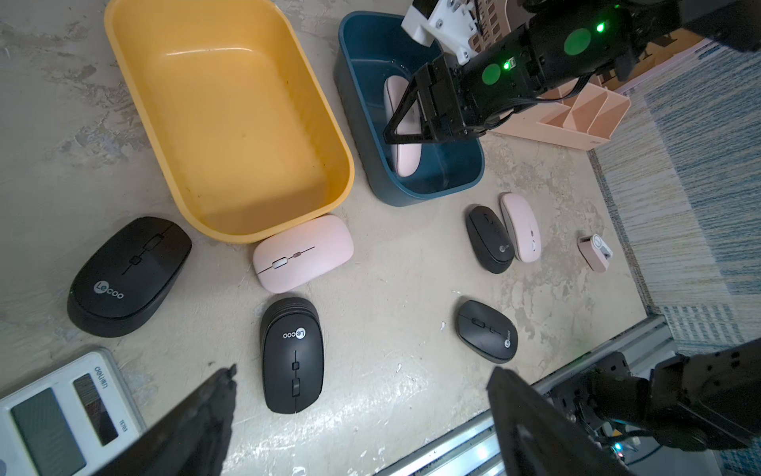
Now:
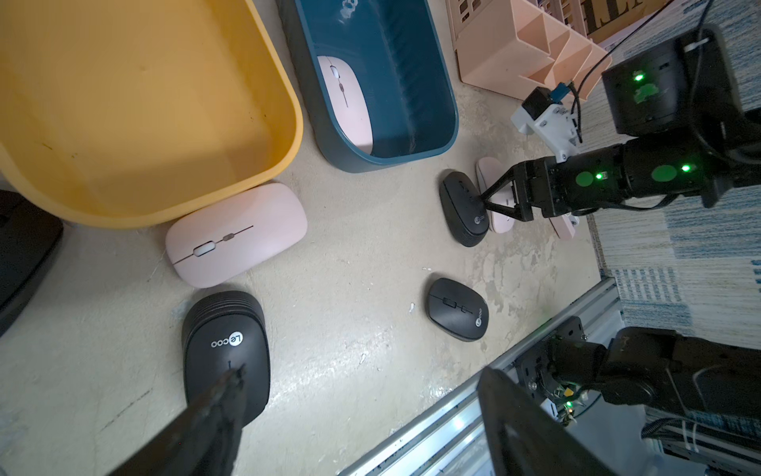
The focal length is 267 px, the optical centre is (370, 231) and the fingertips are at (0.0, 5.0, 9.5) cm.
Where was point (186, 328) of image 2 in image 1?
[263, 324]
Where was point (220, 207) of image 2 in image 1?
[291, 232]
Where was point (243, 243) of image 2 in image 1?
[306, 260]
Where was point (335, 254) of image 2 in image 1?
[375, 274]
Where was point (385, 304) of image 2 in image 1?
[418, 320]
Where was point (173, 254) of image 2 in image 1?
[258, 266]
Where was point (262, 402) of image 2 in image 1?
[317, 390]
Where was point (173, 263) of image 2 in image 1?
[257, 273]
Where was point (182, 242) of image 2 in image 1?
[264, 257]
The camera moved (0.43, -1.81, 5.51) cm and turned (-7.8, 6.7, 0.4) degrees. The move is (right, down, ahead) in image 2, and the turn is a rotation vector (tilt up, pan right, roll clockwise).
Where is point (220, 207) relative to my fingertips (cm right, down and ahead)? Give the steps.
Match in image 1: (291, 232)
Lens distortion: small
Corrected for the turn = (291, 232) rotated by (7.8, -6.7, -0.4) degrees = (255, 195)
Shift in x = 255 - 220 = 35 px
Pixels from centre = 255 - 370 = -115 px
Depth = (focal length * move right - pixels from centre * move ahead) / shift = (267 * 0.43 - (-115) * 5.51) / 35 = (114.81 - (-633.65)) / 35 = 748.46 / 35 = 21.4 cm
Right of the camera: about -11.9 cm
Down from the camera: about -1.8 cm
Offset = (right, down, depth) - fingertips = (-11.9, -1.8, 21.4) - (0.0, 5.0, 9.5) = (-11.9, -6.8, 11.9) cm
Between the fingers? no
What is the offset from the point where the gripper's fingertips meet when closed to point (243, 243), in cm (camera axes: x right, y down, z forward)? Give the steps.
Match in image 1: (306, 260)
Lens distortion: small
Corrected for the turn = (306, 260) rotated by (7.8, -6.7, -0.4) degrees = (272, 224)
Shift in x = 272 - 243 = 29 px
Pixels from centre = 272 - 370 = -98 px
Depth = (focal length * move right - pixels from centre * move ahead) / shift = (267 * 0.43 - (-98) * 5.51) / 29 = (114.81 - (-539.98)) / 29 = 654.79 / 29 = 22.6 cm
Right of the camera = (x - centre x) * depth / focal length = (243 - 370) * 22.6 / 267 = -10.7 cm
Down from the camera = (y - centre y) * depth / focal length = (243 - 231) * 22.6 / 267 = 1.0 cm
Offset = (right, down, depth) - fingertips = (-10.7, 1.0, 22.6) - (0.0, 5.0, 9.5) = (-10.7, -4.0, 13.1) cm
Between the fingers? no
